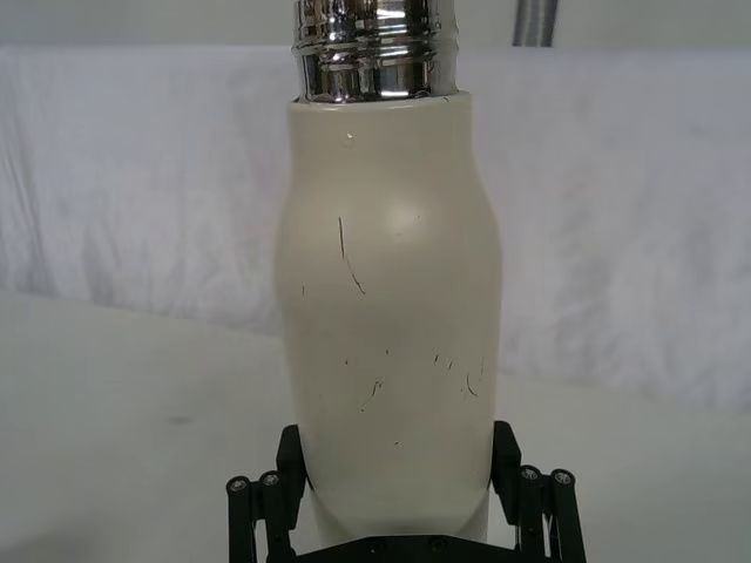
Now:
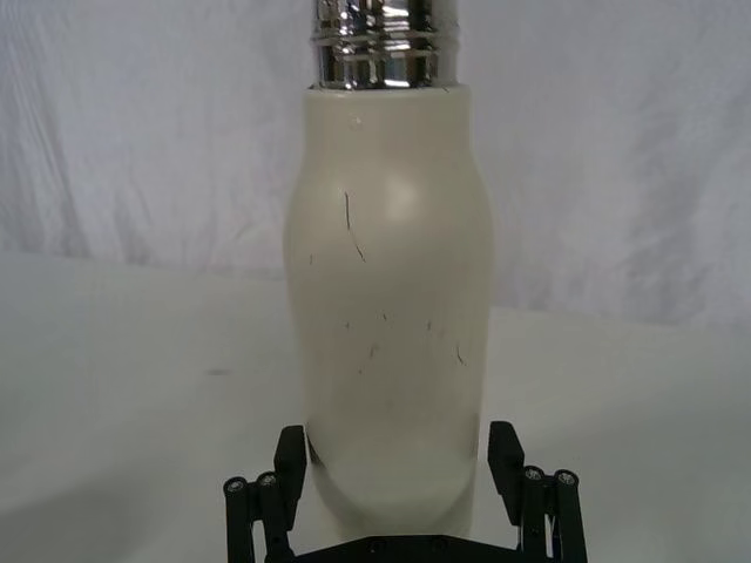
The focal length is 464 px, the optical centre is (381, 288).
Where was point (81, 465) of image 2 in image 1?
[42, 512]
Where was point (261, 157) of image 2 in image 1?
[230, 212]
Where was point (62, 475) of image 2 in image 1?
[22, 523]
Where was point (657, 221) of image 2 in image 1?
[580, 294]
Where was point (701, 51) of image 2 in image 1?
[612, 157]
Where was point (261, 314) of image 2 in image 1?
[221, 363]
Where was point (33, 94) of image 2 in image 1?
[10, 135]
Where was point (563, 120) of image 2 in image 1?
[501, 203]
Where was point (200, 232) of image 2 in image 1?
[167, 276]
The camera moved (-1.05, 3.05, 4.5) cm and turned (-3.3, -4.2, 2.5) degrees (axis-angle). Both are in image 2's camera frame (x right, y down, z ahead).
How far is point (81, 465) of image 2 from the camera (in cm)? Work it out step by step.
Match in image 1: (42, 512)
Lens distortion: small
With the camera's turn undone = (42, 512) rotated by (3.3, 4.2, -2.5) degrees = (108, 483)
Disparity in x = 108 - 81 = 27 px
Pixels from centre = 108 - 381 = -273 px
Depth = (focal length · move right - pixels from centre · move ahead) / disparity = (464 · (-1.05) - (-273) · 4.5) / 27 = (-487.2 - (-1228.5)) / 27 = 741.3 / 27 = 27.5 cm
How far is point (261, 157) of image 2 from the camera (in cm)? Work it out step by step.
Match in image 1: (230, 212)
Lens distortion: small
With the camera's turn undone = (230, 212) rotated by (3.3, 4.2, -2.5) degrees = (262, 192)
Disparity in y = 192 - 157 = 35 px
Pixels from centre = 192 - 288 = -96 px
Depth = (focal length · move down - pixels from centre · move ahead) / disparity = (464 · 3.05 - (-96) · 4.5) / 35 = (1415.2 - (-432)) / 35 = 1847.2 / 35 = 52.8 cm
